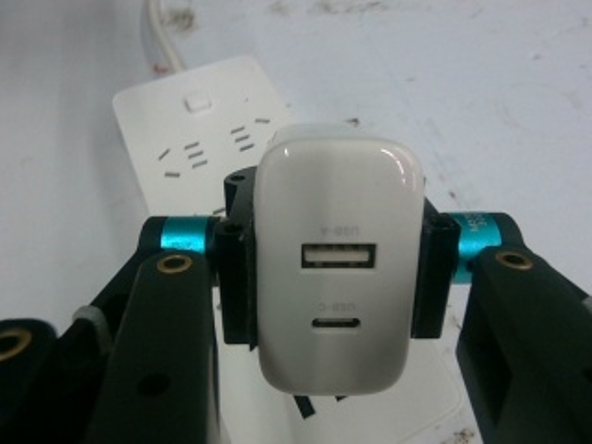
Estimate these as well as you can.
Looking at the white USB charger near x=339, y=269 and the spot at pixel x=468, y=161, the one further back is the spot at pixel x=468, y=161.
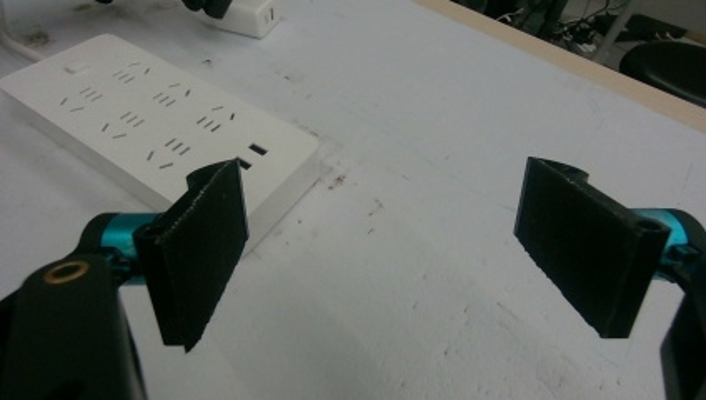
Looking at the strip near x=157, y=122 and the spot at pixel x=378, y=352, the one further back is the strip near x=157, y=122.
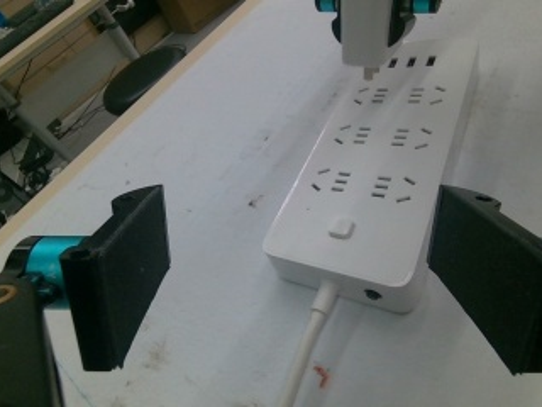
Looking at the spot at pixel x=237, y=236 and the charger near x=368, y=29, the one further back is the spot at pixel x=237, y=236.
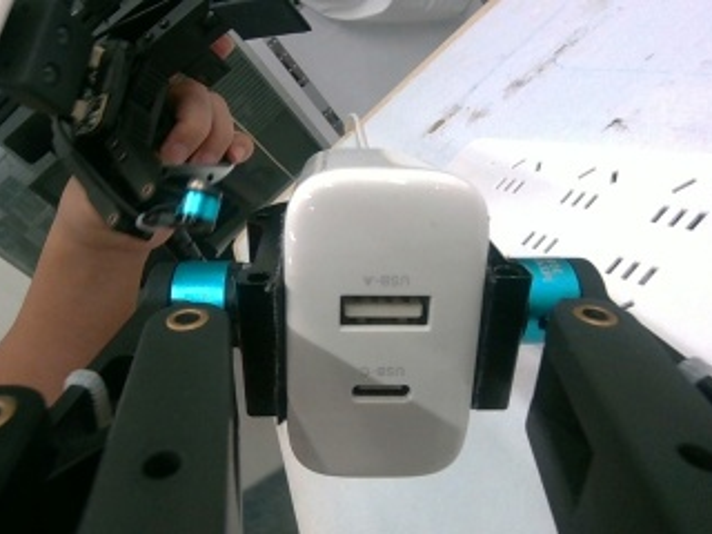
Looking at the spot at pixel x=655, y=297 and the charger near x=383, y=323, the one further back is the spot at pixel x=655, y=297.
